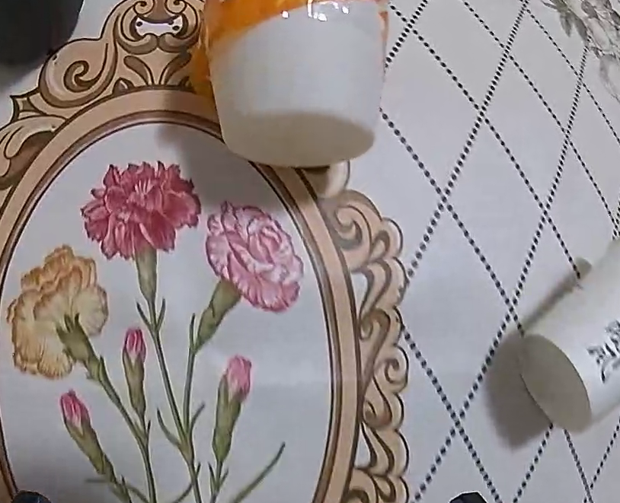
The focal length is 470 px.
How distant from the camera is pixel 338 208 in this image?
212mm

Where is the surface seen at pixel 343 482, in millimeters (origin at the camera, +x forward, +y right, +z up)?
(188, 17, -100)

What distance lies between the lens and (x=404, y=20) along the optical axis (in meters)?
0.249

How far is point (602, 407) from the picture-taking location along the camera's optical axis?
6.77 inches

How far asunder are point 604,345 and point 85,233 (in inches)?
8.93

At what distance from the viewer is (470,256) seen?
0.225 metres

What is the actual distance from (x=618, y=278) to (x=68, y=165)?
257mm

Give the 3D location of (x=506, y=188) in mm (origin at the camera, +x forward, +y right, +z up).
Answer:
(240, 106, 39)

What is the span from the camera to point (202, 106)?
208 millimetres

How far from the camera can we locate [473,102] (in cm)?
24.7

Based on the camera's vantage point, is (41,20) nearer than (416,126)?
Yes

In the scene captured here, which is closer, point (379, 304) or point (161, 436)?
point (161, 436)

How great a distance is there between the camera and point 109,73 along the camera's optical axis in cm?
20.1

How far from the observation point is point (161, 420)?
0.175m

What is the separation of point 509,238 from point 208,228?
0.499 feet

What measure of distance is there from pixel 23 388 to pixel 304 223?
14.0cm

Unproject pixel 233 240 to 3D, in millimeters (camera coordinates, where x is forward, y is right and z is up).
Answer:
(198, -32, 5)

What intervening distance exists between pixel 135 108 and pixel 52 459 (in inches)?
6.30

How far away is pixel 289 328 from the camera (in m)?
0.196

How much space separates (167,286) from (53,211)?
0.202 ft

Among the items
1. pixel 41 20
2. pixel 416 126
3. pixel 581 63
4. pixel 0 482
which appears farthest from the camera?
pixel 581 63

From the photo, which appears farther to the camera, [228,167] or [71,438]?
[228,167]

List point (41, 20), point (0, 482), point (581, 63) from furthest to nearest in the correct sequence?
point (581, 63)
point (41, 20)
point (0, 482)
